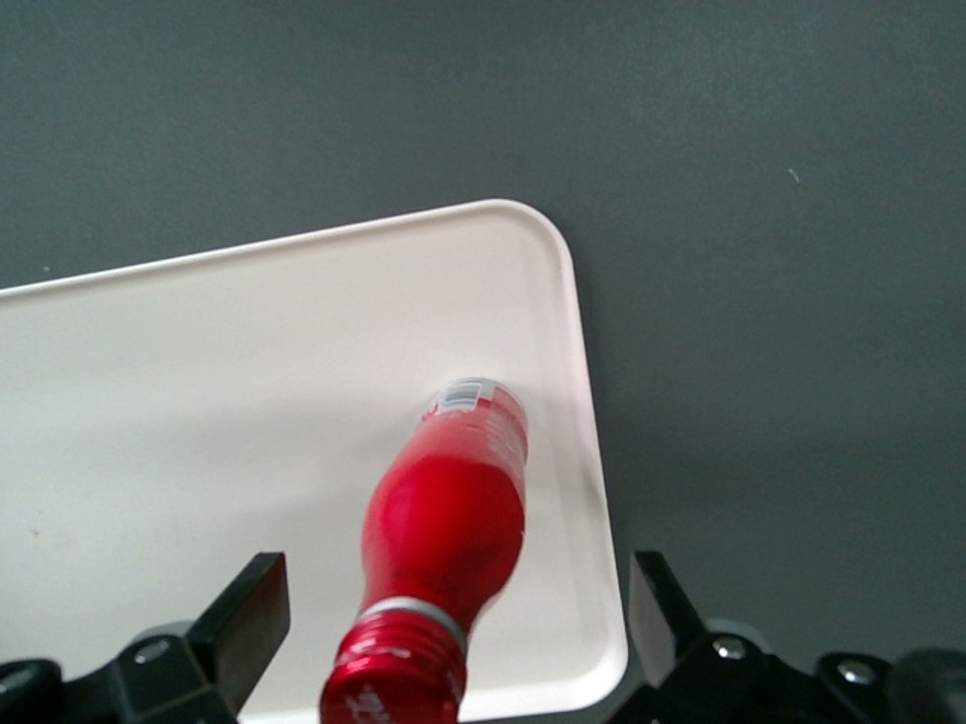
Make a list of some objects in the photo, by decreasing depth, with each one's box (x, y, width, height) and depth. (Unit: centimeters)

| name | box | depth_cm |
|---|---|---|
| white tray | [0, 201, 626, 523] | 29.4 |
| red bottle | [320, 379, 207, 345] | 14.0 |

